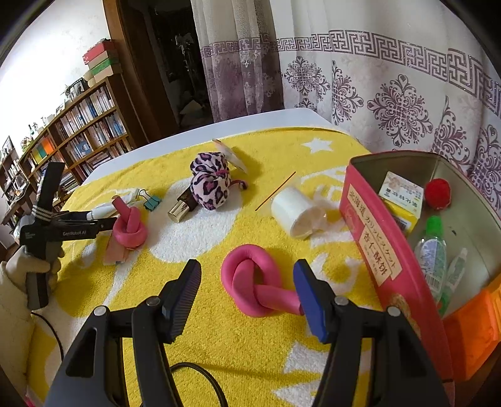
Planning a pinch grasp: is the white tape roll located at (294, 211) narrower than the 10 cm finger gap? yes
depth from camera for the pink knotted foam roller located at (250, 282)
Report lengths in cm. Its depth is about 13.7 cm.
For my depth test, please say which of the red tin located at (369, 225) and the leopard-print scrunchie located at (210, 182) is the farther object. The leopard-print scrunchie is farther.
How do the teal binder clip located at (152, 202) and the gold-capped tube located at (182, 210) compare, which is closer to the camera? the gold-capped tube
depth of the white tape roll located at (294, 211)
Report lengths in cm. 16.1 cm, roughly.
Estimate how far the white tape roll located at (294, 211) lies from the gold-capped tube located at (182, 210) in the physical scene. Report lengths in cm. The distance is about 13.9 cm.
